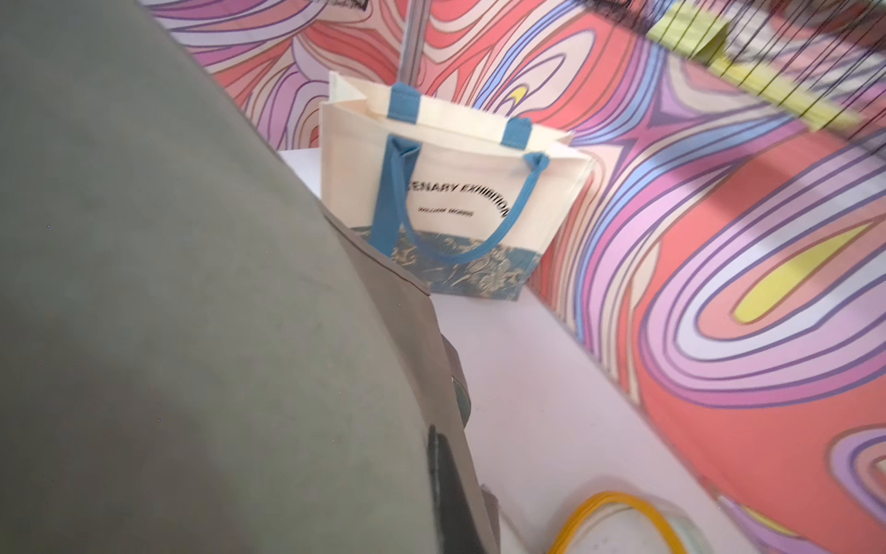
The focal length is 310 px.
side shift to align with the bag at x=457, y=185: right 1.3 inches
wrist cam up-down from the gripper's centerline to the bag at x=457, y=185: up 0.3 inches
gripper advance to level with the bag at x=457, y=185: 13.7 inches
